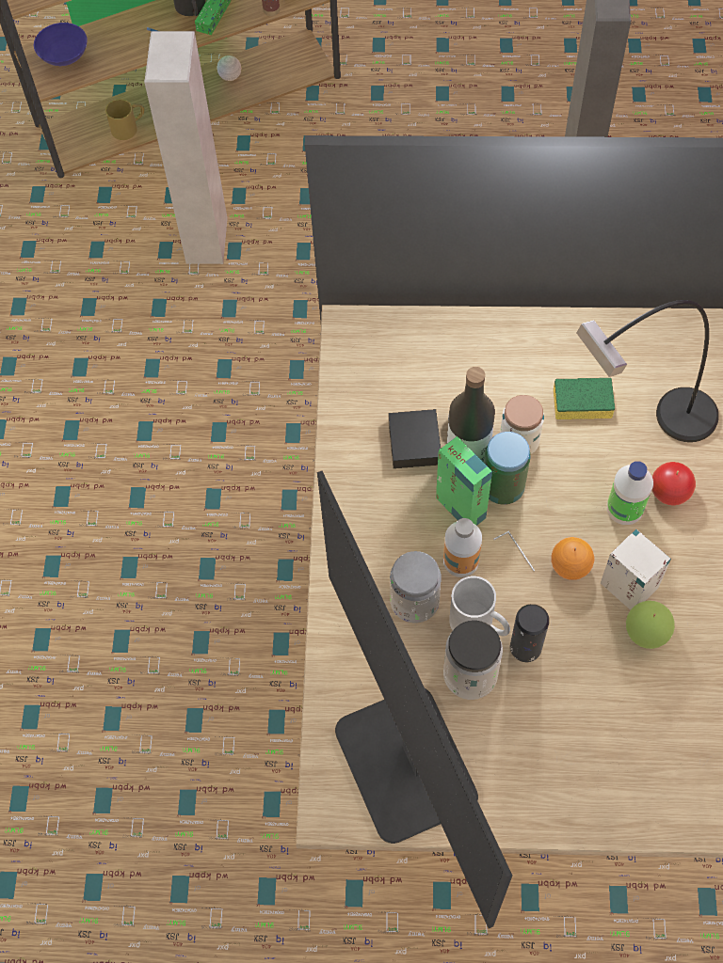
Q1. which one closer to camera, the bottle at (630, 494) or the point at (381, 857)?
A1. the bottle at (630, 494)

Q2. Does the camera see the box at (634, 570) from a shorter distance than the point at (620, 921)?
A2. yes

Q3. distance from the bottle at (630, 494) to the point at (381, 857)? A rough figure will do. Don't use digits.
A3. four feet

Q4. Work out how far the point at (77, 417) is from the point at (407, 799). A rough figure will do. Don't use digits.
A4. six feet

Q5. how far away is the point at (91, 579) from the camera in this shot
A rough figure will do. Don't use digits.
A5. eleven feet

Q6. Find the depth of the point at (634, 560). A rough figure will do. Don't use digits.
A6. seven feet

